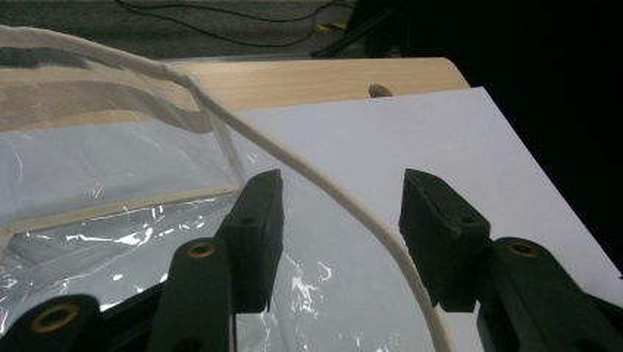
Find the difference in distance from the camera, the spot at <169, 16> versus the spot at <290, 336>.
About 1033 mm.
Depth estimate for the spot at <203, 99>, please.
About 160 mm.
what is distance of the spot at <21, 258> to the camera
About 257 mm.
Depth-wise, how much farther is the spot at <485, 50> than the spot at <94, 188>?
About 808 mm.
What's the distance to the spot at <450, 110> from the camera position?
About 564 mm.
